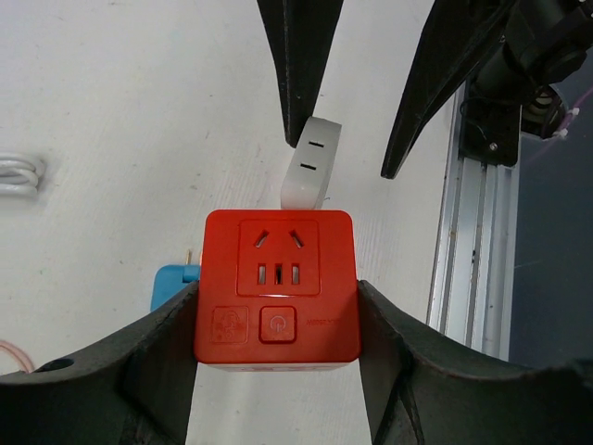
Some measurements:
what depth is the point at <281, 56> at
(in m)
0.144m

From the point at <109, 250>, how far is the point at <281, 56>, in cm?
28.4cm

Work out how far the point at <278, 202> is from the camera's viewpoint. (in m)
0.384m

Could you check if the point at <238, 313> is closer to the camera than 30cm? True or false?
true

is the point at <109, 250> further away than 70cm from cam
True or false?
false

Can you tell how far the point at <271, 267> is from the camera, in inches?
5.4in

